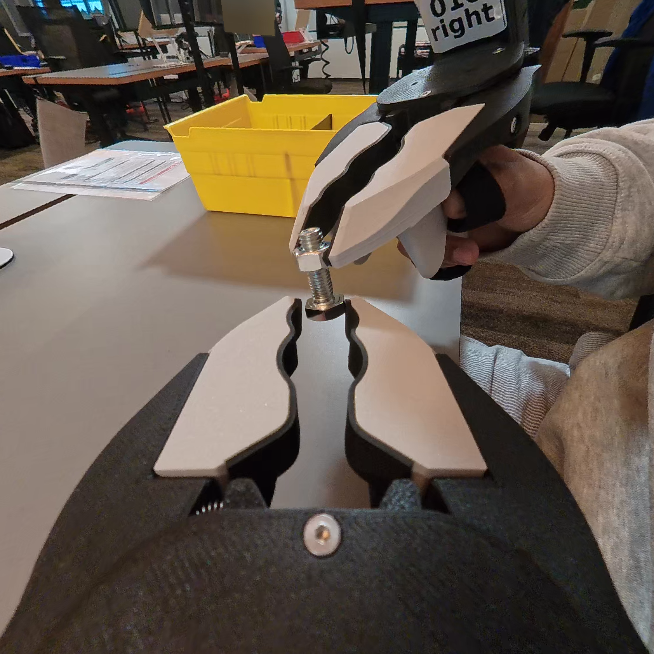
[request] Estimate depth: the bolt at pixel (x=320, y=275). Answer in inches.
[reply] about 4.9 inches
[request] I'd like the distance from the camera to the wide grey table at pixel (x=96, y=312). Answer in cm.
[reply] about 28.6 centimeters
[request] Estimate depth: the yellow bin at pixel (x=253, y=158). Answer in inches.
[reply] about 13.8 inches
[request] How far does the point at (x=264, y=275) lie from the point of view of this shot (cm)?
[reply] about 31.7 centimeters
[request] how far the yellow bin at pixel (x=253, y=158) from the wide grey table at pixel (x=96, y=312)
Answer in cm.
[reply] about 22.8 centimeters
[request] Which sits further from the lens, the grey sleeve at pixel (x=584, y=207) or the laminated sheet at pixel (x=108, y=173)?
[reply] the laminated sheet
